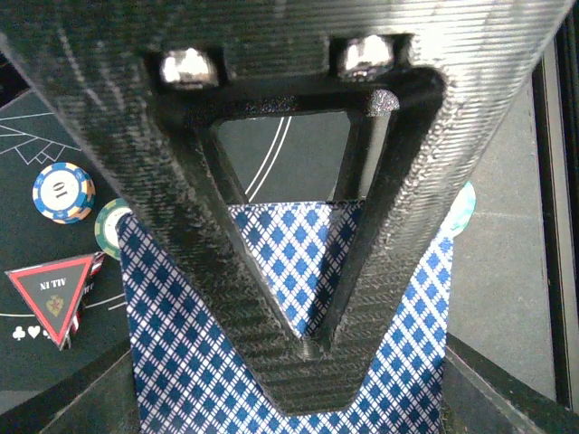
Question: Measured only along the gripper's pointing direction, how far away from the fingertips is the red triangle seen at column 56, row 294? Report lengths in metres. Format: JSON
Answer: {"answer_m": 0.117}

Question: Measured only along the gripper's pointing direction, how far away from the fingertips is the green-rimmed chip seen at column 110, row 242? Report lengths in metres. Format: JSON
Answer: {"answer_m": 0.128}

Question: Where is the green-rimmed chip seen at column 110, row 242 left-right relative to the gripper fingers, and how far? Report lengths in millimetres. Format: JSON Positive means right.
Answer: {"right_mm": -120}

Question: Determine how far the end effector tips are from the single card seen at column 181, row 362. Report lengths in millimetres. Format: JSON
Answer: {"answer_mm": 34}

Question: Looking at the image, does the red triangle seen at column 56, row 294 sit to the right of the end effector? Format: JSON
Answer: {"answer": false}

